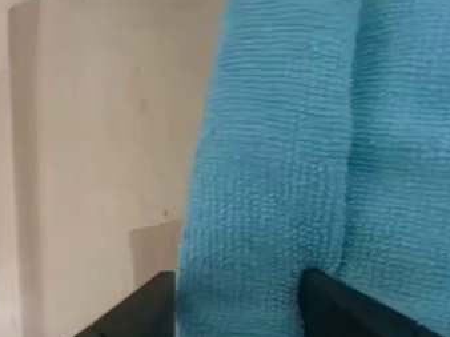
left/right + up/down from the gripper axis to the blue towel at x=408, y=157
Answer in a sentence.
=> It's 1.6 in right and 1.2 in up in the gripper's frame.
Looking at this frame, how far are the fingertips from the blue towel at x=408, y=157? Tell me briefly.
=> Roughly 2.0 in.
